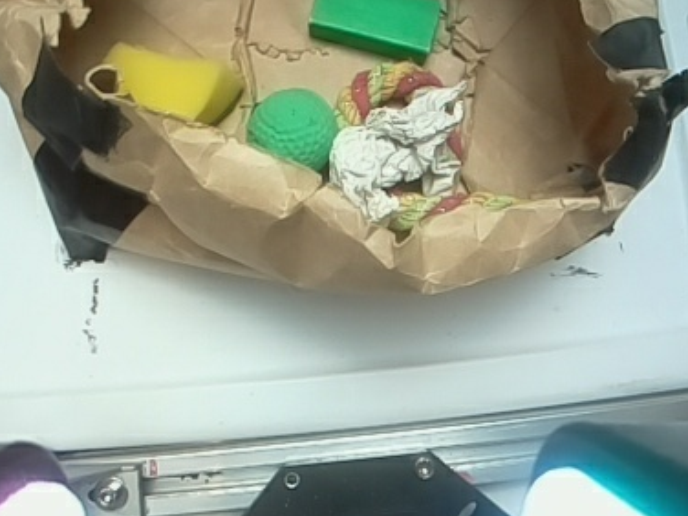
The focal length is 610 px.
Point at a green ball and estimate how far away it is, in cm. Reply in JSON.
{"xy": [293, 127], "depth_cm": 26.7}
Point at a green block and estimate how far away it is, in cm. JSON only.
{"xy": [376, 13], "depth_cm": 29.2}
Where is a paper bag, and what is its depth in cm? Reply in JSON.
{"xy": [187, 213], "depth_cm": 20.8}
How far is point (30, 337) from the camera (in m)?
0.297
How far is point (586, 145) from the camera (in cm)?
29.0
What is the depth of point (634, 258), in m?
0.296
